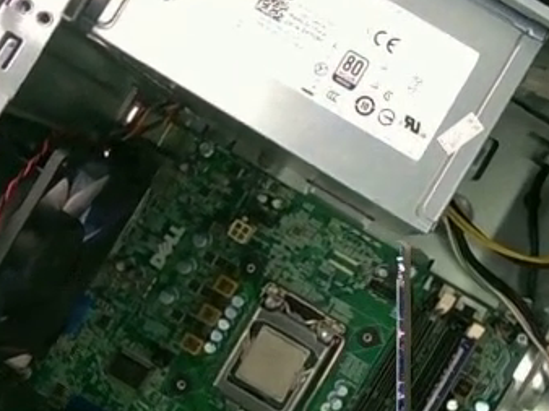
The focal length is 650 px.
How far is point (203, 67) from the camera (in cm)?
21.8
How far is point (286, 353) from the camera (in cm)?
35.0
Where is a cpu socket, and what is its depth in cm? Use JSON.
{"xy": [288, 346], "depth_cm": 35.0}
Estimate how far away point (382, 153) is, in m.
0.217
